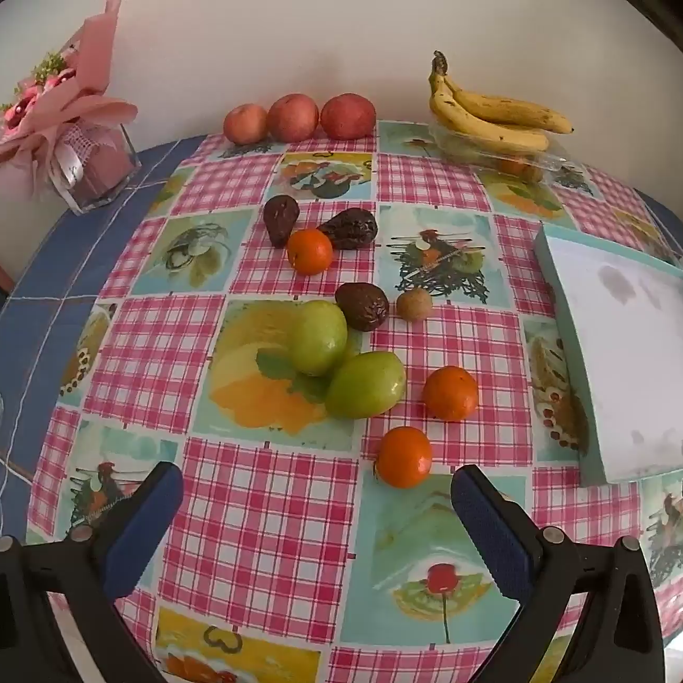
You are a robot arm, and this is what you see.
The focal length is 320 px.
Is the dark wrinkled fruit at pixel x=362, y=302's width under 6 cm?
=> yes
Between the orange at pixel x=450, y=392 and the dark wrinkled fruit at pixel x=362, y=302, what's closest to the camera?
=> the orange
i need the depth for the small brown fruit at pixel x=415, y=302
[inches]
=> 8.5 in
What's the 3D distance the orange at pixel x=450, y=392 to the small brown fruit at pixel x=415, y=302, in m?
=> 0.071 m
